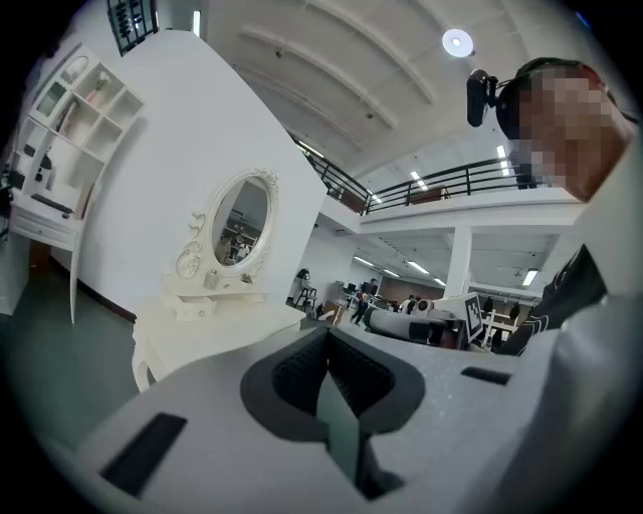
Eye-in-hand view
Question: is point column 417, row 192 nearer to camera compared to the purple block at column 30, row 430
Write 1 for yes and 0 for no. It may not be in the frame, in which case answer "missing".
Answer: missing

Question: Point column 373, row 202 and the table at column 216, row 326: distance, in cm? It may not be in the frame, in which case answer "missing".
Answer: About 424 cm

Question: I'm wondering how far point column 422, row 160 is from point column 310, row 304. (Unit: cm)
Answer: About 592 cm

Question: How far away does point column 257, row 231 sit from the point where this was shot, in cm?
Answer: About 101 cm

